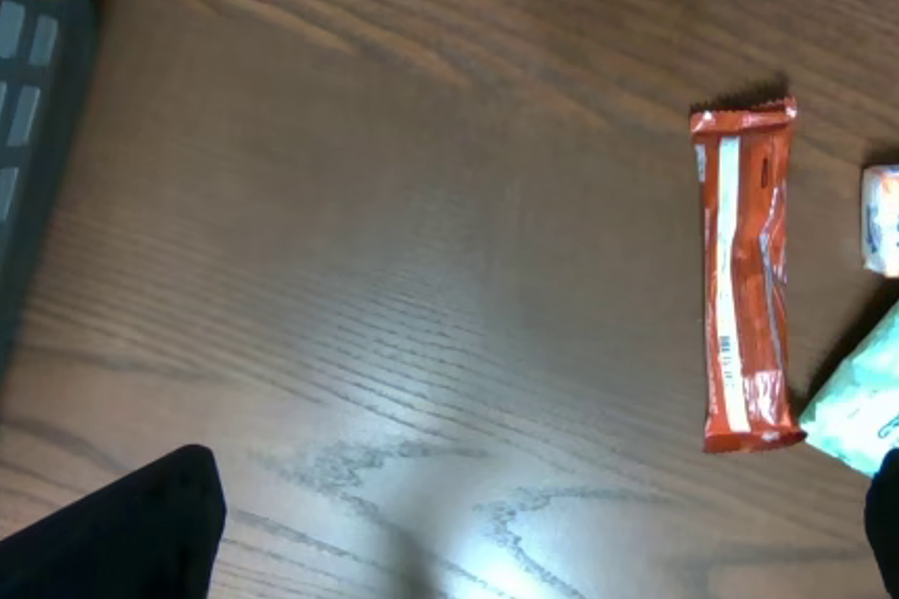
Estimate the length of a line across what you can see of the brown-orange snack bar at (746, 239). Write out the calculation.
Physical span ≈ 17.8 cm
Endpoints: (743, 110), (751, 448)
Span in the image = √((751 - 743)² + (448 - 110)²) = 338 px
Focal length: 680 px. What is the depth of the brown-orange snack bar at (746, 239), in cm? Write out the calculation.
Distance = focal length · physical span / span in the image = 680 · 17.8 / 338 = 35.8 cm
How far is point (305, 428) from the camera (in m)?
0.361
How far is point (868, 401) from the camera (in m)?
0.334
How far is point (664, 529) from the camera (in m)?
0.371
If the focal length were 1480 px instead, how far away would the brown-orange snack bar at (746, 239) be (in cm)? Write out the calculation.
Distance = focal length · physical span / span in the image = 1480 · 17.8 / 338 = 77.9 cm
